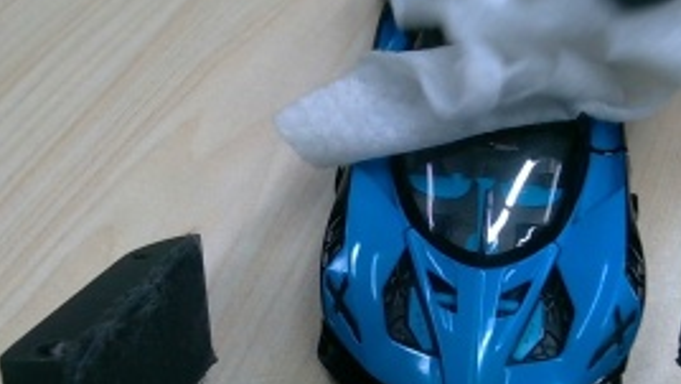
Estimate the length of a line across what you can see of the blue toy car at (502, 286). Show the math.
Actual size ≈ 6.7 cm
Opposite edges: (323, 314), (642, 266)
Size in pixels = √((642 - 323)² + (314 - 266)²) = 323 px
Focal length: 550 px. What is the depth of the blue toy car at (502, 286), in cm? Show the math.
Distance = focal length × actual size / size in pixels = 550 × 6.7 / 323 = 11.4 cm
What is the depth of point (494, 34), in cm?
10.6
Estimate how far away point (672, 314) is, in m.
0.13
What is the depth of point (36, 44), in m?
0.18
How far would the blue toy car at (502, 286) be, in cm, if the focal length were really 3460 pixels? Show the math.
Distance = focal length × actual size / size in pixels = 3460 × 6.7 / 323 = 71.8 cm
